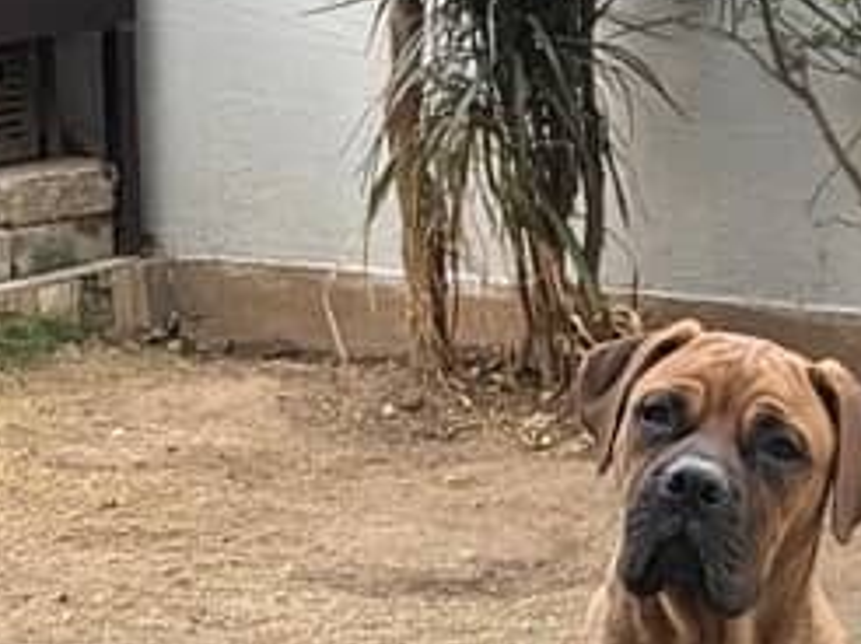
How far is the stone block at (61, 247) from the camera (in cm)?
1131.2
